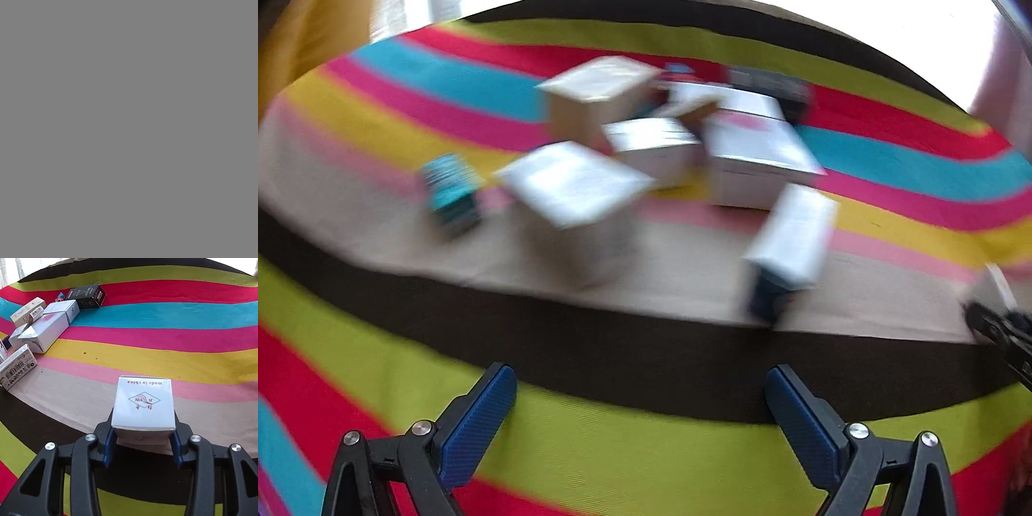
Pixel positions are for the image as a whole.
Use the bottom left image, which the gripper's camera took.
the striped cloth near (187, 352) further from lens than the large white box near (46, 331)
Answer yes or no.
Answer: no
Estimate how far from the lens the black box near (87, 294) is. A rough figure will do. Tell me briefly.
Answer: Close to 222 mm.
From this vantage point, how far off is the spot at (192, 358)? A rough figure will do. Answer in a sentence.
Answer: That's 153 mm.
Could you check which is nearer to the camera, the spot at (41, 349) or the spot at (177, 458)? Tell me briefly.
Answer: The spot at (177, 458), by the look of it.
Depth estimate for the spot at (232, 368), please. A rough figure will do. Answer in a sentence.
Answer: Its depth is about 137 mm.
how far is it the striped cloth near (187, 352) to the black box near (87, 294)
A rough figure will do. Tell me briefly.
Answer: 217 mm or so.
